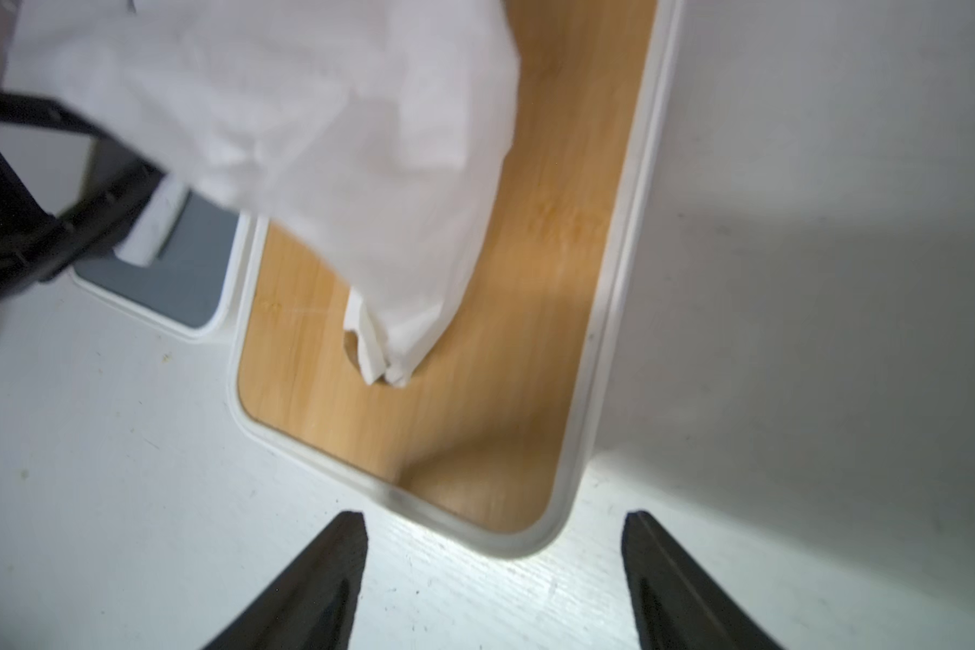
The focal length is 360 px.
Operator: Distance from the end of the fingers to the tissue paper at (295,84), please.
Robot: 97 millimetres
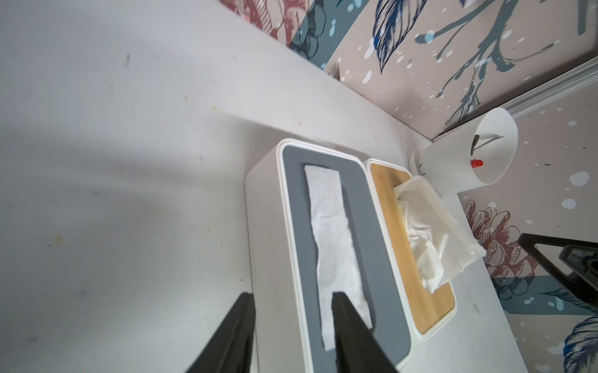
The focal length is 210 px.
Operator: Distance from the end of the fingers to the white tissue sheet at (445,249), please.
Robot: 187 millimetres
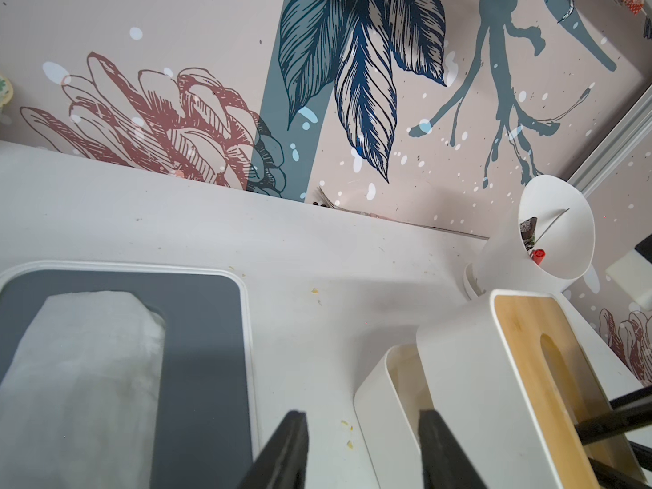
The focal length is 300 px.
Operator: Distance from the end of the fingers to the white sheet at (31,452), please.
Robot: 193 millimetres
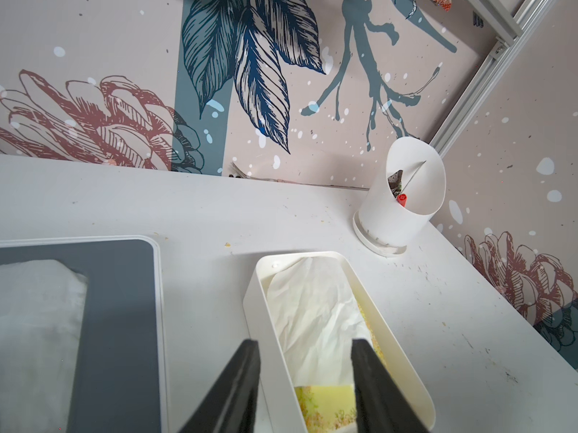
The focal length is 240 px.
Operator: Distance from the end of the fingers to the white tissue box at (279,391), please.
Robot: 137 millimetres
